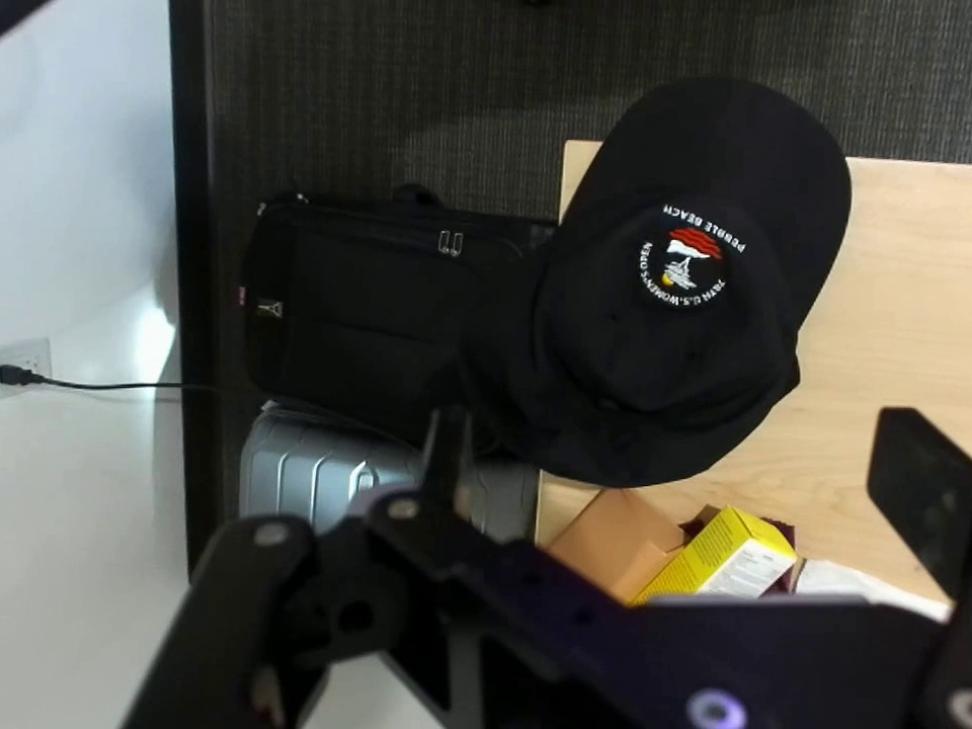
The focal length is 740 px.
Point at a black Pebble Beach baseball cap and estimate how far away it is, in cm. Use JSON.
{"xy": [629, 362], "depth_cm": 43.6}
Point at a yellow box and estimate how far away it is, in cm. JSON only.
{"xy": [737, 558], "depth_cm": 47.0}
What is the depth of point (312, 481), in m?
1.201
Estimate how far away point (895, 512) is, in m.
0.152
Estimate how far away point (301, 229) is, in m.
1.128
